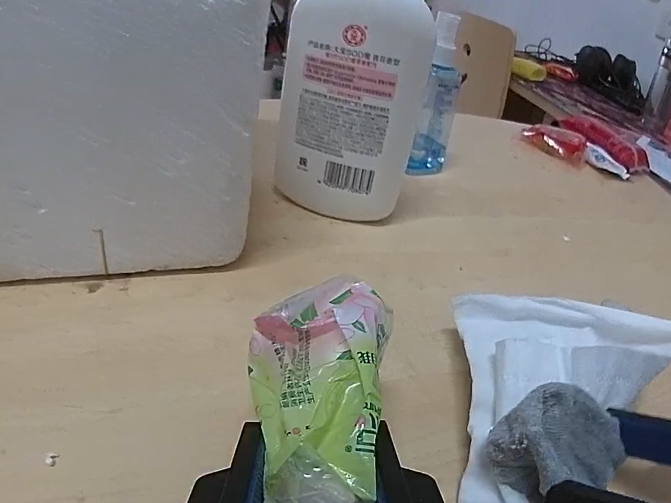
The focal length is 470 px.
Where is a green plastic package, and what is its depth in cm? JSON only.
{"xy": [319, 347], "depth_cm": 11.4}
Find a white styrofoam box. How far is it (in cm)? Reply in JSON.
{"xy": [72, 84], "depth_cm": 14.3}
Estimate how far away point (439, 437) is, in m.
0.175
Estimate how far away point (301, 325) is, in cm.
12.0
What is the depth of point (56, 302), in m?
0.197
